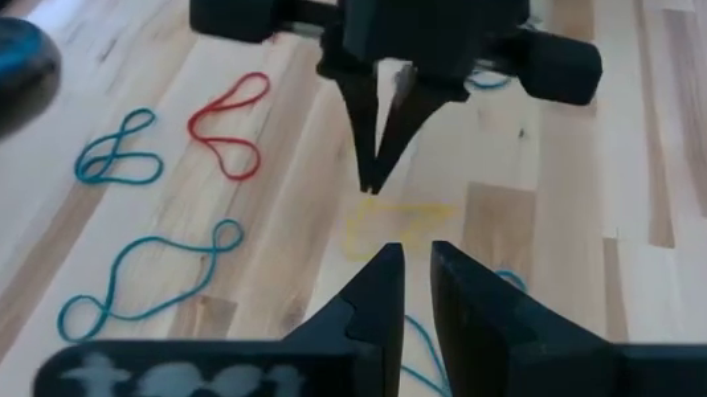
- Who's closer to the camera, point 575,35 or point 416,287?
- Point 416,287 is closest.
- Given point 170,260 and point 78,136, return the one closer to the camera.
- Point 170,260 is nearer the lens.
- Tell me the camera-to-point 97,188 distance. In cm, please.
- Point 97,188 sits about 33.3 centimetres away.
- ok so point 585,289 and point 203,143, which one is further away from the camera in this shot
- Point 203,143, I'd say.
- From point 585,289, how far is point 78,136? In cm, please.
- Roughly 39.5 centimetres.
